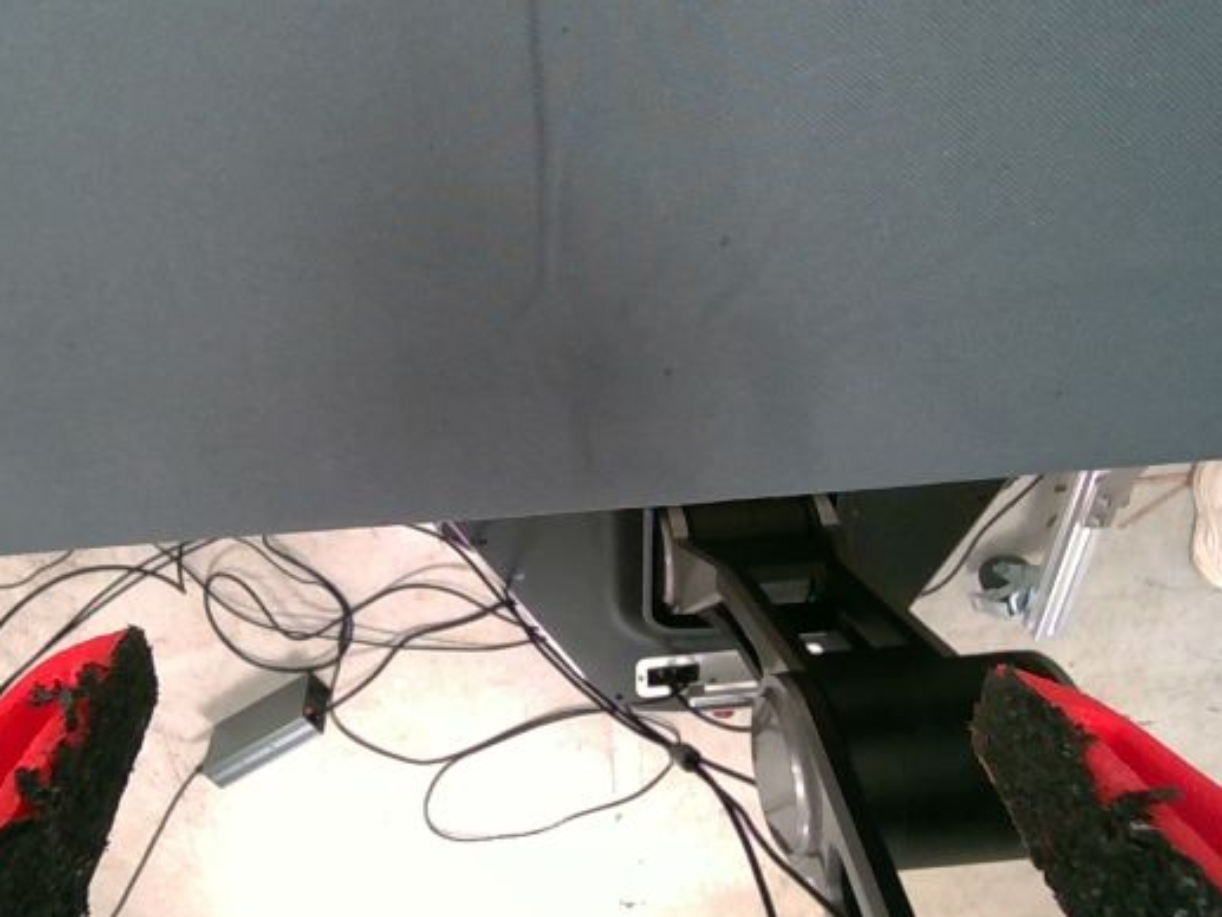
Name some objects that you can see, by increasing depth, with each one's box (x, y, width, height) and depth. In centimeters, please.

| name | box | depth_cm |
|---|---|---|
| black cable | [206, 536, 321, 116] | 125.8 |
| gray metal box | [203, 674, 128, 111] | 130.5 |

